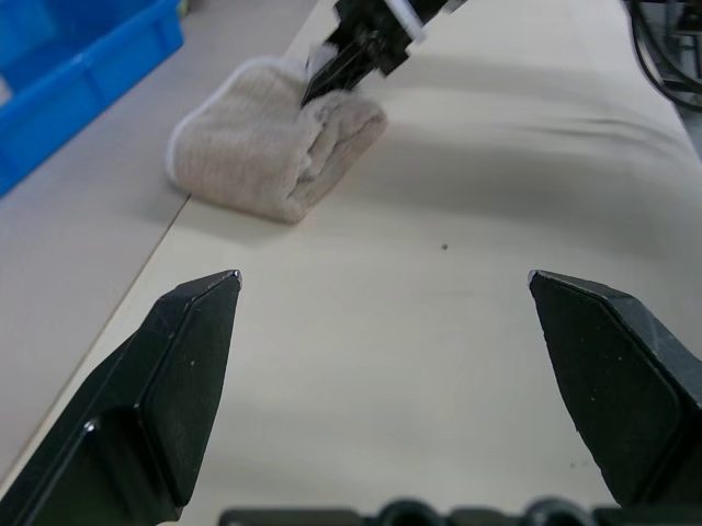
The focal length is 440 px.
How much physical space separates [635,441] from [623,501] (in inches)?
0.44

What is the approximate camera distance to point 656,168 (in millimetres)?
317

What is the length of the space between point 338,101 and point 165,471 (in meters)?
0.318

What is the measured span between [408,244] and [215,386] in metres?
0.204

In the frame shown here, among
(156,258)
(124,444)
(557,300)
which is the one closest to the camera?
(124,444)

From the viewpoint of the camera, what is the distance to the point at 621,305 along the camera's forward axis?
0.073 meters

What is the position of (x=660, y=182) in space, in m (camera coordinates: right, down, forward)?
(0.221, -0.058, 0.306)

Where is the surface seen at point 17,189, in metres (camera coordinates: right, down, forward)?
(-0.284, -0.064, 0.366)

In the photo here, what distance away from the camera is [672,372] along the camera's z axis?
2.40 inches

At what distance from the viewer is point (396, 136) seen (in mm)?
360

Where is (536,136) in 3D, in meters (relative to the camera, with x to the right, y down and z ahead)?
(0.151, -0.103, 0.349)

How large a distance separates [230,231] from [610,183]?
0.271m

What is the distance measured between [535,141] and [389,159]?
0.387ft

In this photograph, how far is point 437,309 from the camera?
9.47 inches

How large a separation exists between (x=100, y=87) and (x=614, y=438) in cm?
49.8

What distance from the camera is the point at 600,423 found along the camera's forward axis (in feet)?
0.249

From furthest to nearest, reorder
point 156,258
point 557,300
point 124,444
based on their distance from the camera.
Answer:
point 156,258
point 557,300
point 124,444

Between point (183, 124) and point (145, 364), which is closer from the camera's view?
point (145, 364)

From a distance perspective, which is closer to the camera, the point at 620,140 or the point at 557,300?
the point at 557,300

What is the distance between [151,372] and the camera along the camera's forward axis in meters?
0.061

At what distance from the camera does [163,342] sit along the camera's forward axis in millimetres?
66

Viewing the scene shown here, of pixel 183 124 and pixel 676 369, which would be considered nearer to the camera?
pixel 676 369

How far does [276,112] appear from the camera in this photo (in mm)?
338
